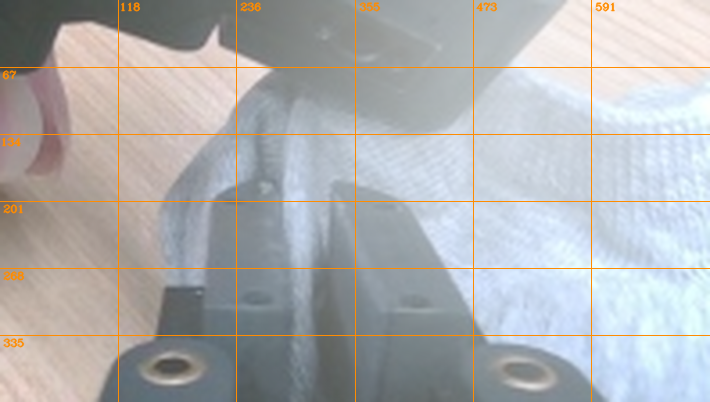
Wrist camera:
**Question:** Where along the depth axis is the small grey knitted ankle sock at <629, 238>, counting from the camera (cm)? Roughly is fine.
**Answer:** 10

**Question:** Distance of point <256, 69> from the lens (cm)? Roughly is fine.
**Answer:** 15

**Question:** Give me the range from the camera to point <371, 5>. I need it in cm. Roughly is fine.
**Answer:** 8

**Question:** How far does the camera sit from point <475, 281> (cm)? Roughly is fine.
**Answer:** 9

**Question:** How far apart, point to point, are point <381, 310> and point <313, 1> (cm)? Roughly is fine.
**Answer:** 4

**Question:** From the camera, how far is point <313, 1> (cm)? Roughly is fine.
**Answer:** 9

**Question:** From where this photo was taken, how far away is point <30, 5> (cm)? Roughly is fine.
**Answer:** 7

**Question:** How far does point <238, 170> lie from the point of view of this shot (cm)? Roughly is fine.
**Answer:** 10

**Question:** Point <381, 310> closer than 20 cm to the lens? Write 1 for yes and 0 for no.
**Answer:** 1

